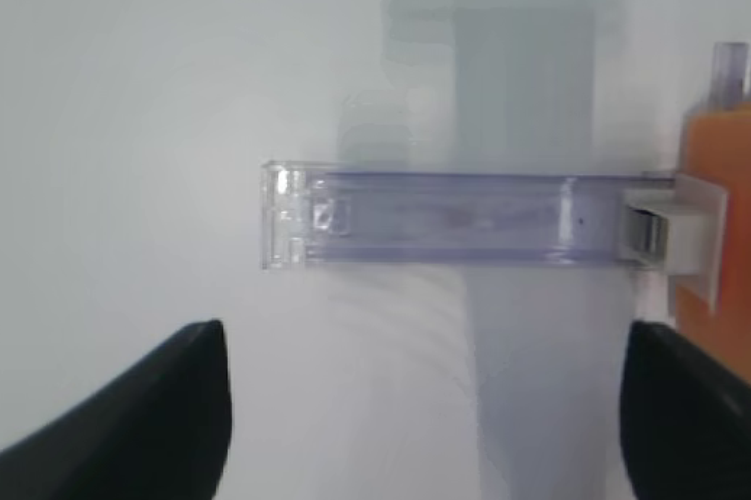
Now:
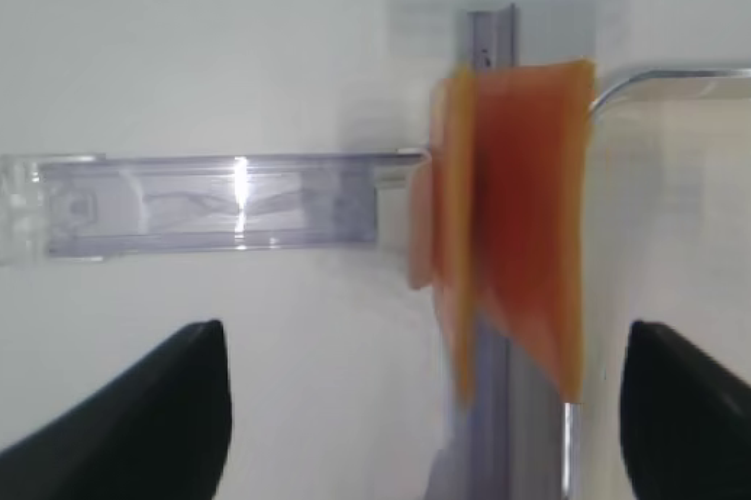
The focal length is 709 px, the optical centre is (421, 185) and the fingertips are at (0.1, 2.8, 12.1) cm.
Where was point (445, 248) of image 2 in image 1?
out of view
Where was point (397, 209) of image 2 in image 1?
[694, 236]
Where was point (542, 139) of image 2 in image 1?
out of view
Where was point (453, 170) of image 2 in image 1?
out of view
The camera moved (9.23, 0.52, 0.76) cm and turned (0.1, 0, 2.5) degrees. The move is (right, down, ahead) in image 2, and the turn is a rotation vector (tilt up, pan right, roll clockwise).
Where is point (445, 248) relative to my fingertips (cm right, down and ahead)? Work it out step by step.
In image 1: out of view, so can't triangulate
Estimated depth: about 18.3 cm
Right of the camera = (x - centre x) * depth / focal length = (445 - 421) * 18.3 / 709 = 0.6 cm
Down from the camera = (y - centre y) * depth / focal length = (248 - 185) * 18.3 / 709 = 1.6 cm
Offset = (right, down, depth) - fingertips = (0.6, 1.6, 18.3) - (0.1, 2.8, 12.1) = (0.5, -1.2, 6.2) cm
Between the fingers? no
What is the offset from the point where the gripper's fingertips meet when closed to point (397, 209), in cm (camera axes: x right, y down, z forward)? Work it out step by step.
In image 1: (694, 236)
Lens distortion: small
Corrected for the turn = (694, 236) rotated by (-0.1, 0, -2.5) degrees = (696, 225)
Shift in x = 696 - 397 = 299 px
Pixels from centre = 696 - 421 = 275 px
Depth = (focal length * move right - pixels from centre * move ahead) / shift = (709 * 9.23 - 275 * 0.76) / 299 = (6544.07 - 209) / 299 = 6335.07 / 299 = 21.2 cm
Right of the camera = (x - centre x) * depth / focal length = (397 - 421) * 21.2 / 709 = -0.7 cm
Down from the camera = (y - centre y) * depth / focal length = (209 - 185) * 21.2 / 709 = 0.7 cm
Offset = (right, down, depth) - fingertips = (-0.7, 0.7, 21.2) - (0.1, 2.8, 12.1) = (-0.8, -2.1, 9.1) cm
Between the fingers? no
